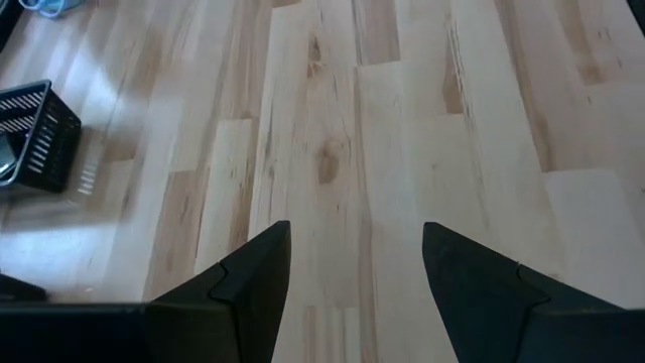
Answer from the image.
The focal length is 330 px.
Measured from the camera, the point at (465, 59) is 28 cm away.
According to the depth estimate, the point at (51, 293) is 28 cm from the camera.
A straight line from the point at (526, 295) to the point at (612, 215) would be 21 cm long.
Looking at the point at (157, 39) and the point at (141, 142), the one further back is the point at (157, 39).
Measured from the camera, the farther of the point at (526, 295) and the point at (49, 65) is the point at (49, 65).
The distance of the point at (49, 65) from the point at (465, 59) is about 50 cm.
